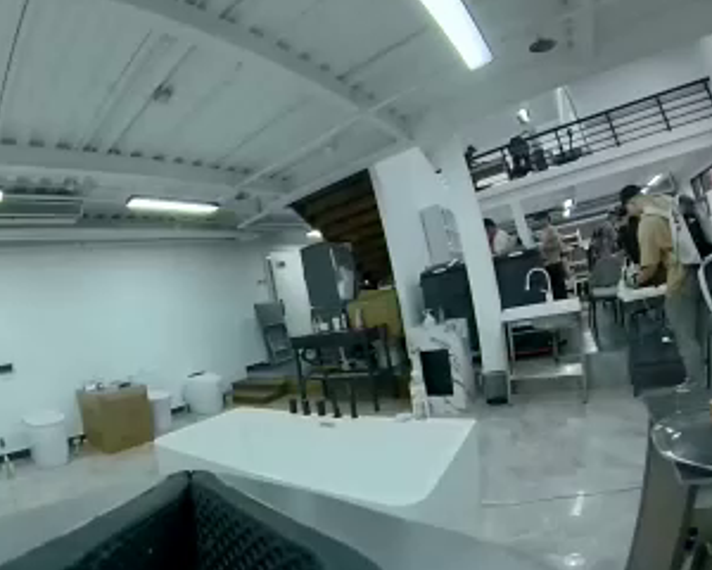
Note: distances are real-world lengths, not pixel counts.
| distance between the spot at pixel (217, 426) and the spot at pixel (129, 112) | 237 cm |
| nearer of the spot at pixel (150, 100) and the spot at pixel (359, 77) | the spot at pixel (150, 100) |
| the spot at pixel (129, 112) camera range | 220 cm |
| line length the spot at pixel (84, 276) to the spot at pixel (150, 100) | 258 cm |
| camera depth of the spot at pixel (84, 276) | 348 cm |
